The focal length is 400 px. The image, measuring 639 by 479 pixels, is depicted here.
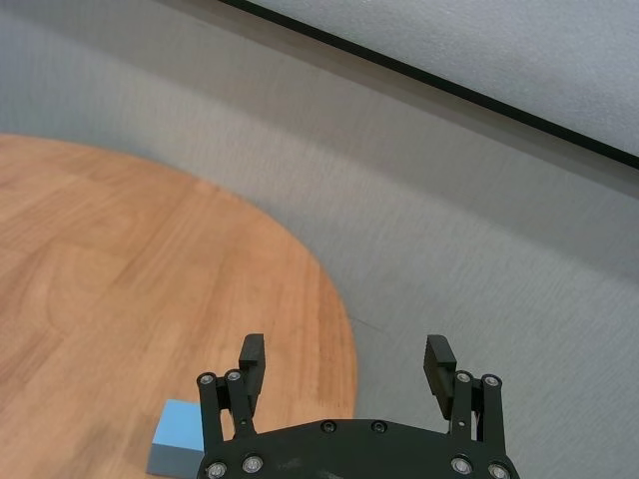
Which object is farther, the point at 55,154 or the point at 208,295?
the point at 55,154

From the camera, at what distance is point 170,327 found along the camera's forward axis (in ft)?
1.086

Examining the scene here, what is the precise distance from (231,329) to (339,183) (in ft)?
0.894

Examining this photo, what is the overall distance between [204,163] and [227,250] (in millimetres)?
194

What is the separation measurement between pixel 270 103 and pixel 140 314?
12.84 inches

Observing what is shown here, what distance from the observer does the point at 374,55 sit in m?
0.446

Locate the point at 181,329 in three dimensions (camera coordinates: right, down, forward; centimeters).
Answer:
(-11.7, 7.5, 33.3)

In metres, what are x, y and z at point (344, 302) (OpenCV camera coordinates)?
(0.040, 0.095, 0.616)

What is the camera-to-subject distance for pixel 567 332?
0.540m

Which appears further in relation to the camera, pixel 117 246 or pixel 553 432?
pixel 553 432

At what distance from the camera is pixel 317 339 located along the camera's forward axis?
377 mm

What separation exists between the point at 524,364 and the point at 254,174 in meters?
0.487

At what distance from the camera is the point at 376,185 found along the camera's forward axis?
20.93 inches

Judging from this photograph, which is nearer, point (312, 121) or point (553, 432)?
point (312, 121)

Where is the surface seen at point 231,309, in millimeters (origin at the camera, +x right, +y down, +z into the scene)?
(-84, 64, 373)

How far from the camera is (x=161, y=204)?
19.52 inches

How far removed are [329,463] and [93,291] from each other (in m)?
0.309

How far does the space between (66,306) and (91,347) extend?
0.049 meters

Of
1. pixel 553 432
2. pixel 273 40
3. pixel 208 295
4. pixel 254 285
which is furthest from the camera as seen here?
pixel 553 432

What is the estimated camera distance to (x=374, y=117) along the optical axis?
49.8 centimetres

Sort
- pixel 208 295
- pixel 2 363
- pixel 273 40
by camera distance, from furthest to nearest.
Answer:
pixel 273 40, pixel 208 295, pixel 2 363

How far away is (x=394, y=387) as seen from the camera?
65.7 cm

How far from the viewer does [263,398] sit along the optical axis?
0.987 ft
